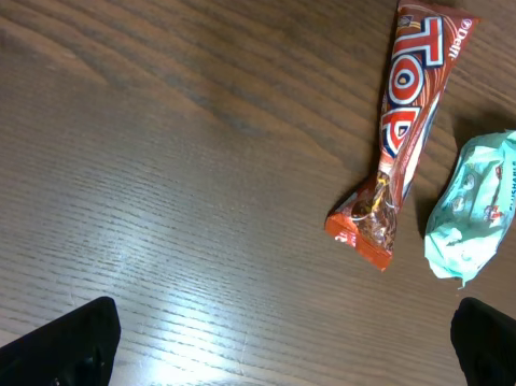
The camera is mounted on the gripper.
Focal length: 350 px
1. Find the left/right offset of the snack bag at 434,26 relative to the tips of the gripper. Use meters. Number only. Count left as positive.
-0.093
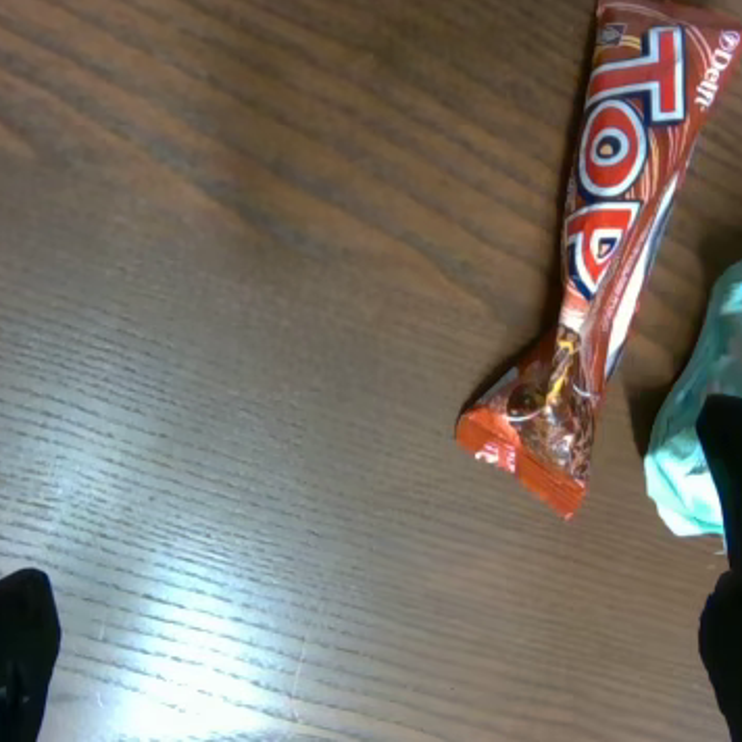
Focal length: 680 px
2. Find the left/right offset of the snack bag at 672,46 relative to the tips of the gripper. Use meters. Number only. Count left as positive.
-0.094
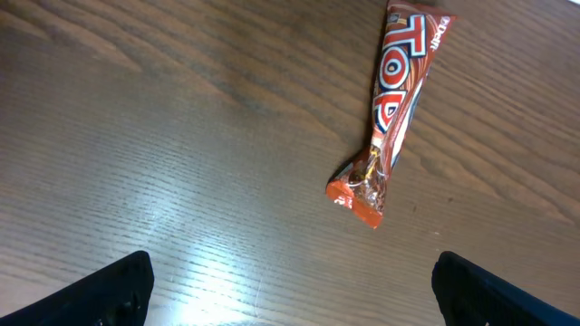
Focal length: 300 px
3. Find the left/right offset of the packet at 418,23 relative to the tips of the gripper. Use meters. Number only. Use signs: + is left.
-0.092
